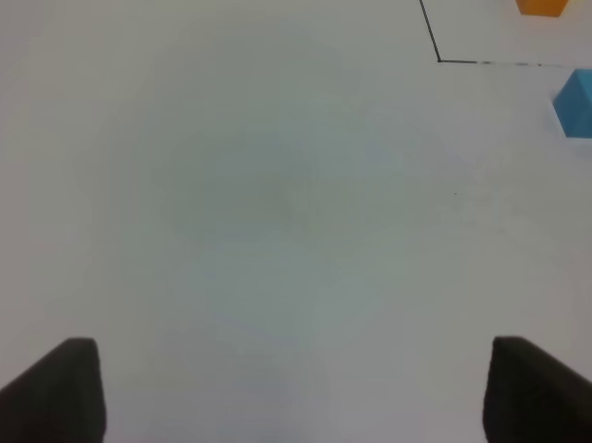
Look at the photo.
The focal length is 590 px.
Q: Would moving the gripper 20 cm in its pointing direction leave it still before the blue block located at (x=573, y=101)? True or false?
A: true
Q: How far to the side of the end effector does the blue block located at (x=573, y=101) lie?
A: The left-right offset of the blue block located at (x=573, y=101) with respect to the end effector is 22.8 cm to the right.
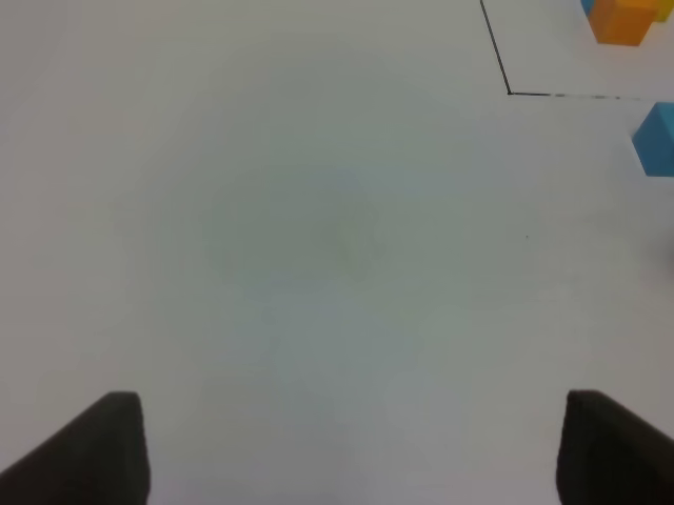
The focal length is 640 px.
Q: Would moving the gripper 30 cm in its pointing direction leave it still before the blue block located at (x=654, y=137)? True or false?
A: true
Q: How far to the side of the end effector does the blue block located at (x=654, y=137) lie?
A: The left-right offset of the blue block located at (x=654, y=137) with respect to the end effector is 22.8 cm to the right.
